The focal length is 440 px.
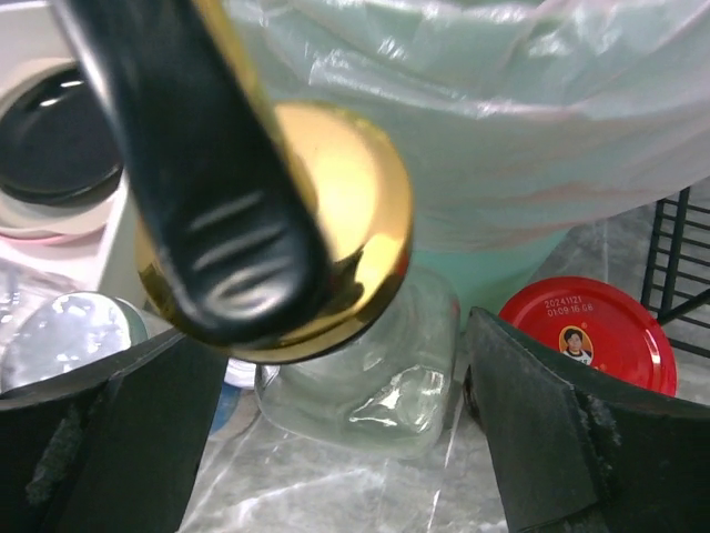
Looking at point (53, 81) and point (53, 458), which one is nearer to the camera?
point (53, 458)

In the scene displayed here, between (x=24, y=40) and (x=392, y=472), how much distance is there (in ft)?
1.64

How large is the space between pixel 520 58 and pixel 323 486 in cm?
28.0

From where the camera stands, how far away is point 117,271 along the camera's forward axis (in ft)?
0.93

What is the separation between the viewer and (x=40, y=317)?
181 mm

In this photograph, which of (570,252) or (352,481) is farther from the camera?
(570,252)

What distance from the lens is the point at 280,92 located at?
84 millimetres

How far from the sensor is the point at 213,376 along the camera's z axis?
13.3 cm

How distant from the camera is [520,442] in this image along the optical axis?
0.326ft

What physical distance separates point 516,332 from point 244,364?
14.7 cm

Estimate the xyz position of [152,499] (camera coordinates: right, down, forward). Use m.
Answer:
(-0.047, 0.052, 0.096)

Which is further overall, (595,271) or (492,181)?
(595,271)

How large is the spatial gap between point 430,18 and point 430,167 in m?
0.03

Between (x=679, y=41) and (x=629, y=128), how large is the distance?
1.3cm

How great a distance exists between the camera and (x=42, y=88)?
392 millimetres

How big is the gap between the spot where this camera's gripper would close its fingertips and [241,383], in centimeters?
9.5

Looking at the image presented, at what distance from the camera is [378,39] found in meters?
0.07

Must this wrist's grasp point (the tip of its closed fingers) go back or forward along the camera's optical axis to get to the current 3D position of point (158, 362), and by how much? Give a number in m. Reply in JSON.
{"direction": "back", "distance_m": 0.051}

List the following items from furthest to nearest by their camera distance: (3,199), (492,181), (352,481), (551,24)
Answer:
(3,199) → (352,481) → (492,181) → (551,24)

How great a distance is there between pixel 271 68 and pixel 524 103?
45mm

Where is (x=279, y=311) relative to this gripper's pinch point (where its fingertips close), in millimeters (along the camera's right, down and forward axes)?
(-4, -13, -103)

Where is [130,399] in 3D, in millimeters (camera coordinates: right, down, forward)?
(-47, 27, 86)

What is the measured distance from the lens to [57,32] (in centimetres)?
40.3

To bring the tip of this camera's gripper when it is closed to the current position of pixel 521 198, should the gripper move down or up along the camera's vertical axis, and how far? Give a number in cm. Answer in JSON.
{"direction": "up", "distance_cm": 3.4}

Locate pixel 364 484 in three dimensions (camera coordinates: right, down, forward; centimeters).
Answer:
(0.0, 14.0, 27.6)

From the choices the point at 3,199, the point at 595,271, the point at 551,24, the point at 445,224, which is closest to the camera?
the point at 551,24

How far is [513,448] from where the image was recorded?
4.12 inches
